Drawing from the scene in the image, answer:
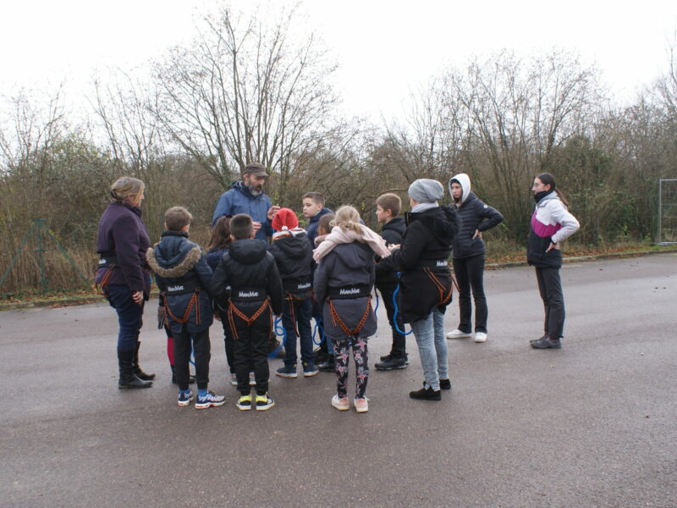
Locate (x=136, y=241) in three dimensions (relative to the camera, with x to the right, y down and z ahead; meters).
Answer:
(-1.80, -0.11, 4.72)

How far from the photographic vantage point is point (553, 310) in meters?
6.00

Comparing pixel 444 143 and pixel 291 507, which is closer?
pixel 291 507

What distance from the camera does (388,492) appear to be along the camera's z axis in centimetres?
304

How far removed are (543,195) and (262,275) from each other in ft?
11.3

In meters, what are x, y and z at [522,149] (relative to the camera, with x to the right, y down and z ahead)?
(5.91, -3.36, 17.27)

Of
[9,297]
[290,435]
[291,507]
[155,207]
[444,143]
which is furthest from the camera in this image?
[444,143]

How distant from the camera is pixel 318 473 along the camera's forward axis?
3.28 meters

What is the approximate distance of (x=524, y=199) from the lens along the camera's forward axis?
57.2 ft

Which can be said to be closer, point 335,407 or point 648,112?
point 335,407

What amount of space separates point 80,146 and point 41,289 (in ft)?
18.7

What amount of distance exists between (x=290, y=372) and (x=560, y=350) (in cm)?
297

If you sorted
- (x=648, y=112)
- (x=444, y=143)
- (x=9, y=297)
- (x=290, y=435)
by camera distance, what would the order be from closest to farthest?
1. (x=290, y=435)
2. (x=9, y=297)
3. (x=444, y=143)
4. (x=648, y=112)

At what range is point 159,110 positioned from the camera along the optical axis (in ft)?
46.8

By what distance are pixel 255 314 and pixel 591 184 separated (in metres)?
16.4

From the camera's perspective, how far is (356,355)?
4.31 m

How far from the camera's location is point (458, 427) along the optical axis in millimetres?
3913

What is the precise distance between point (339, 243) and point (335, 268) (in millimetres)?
209

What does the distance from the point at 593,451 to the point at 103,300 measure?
967cm

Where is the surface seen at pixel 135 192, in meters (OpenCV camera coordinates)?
(-1.87, -0.57, 4.88)

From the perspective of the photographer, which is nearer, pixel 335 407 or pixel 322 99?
pixel 335 407

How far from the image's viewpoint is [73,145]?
15.0 metres

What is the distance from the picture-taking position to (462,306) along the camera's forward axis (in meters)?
6.58
